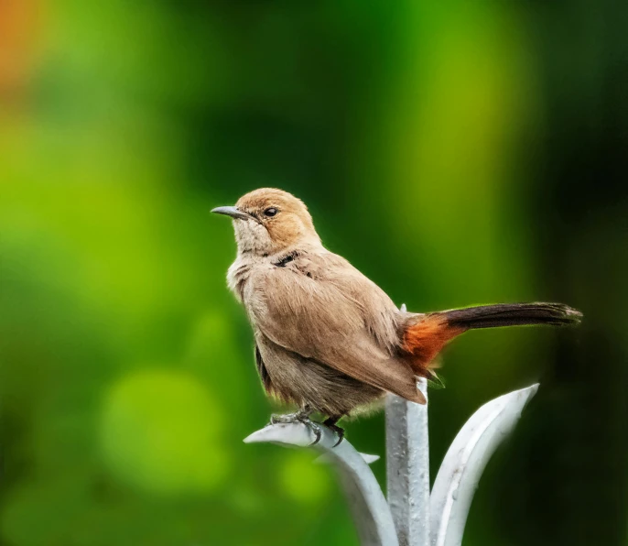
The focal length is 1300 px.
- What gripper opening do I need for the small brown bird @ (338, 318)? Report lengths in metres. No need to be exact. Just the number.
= 0.07
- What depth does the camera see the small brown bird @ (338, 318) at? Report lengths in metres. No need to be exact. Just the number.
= 0.54
